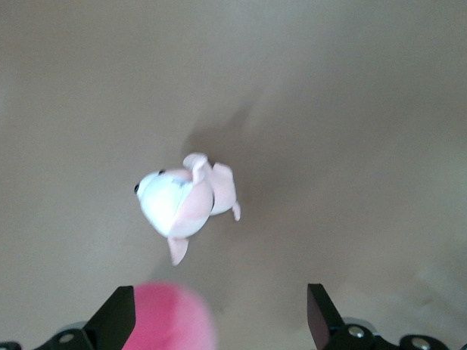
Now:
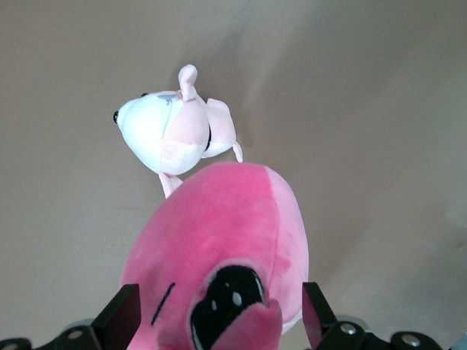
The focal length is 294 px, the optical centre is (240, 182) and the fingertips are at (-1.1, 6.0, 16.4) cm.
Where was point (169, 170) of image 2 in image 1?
[176, 236]
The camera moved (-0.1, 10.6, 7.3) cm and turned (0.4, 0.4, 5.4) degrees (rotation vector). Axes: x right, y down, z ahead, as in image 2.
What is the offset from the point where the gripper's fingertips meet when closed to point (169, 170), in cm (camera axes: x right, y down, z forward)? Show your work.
Same point in image 1: (176, 236)
Lens distortion: small
With the camera's turn undone = (176, 236) rotated by (-0.4, -0.4, -5.4) degrees = (179, 244)
Shift in y = 244 − 170 = 74 px
Pixels from centre = 244 − 182 = 62 px
Depth = (focal length × move down − pixels from centre × move ahead) ÷ shift = (294 × 10.6 − 62 × 7.3) ÷ 74 = (3116.4 − 452.6) ÷ 74 = 2663.8 ÷ 74 = 36.0 cm
Right of the camera = (x − centre x) × depth ÷ focal length = (169 − 240) × 36.0 ÷ 294 = -8.7 cm
Down from the camera = (y − centre y) × depth ÷ focal length = (170 − 182) × 36.0 ÷ 294 = -1.5 cm
From the fingertips = (right, down, depth) − fingertips = (-8.7, -1.5, 36.0) − (-1.1, 6.0, 16.4) = (-7.6, -7.5, 19.6) cm
Would closing now pinch that exact spot? no
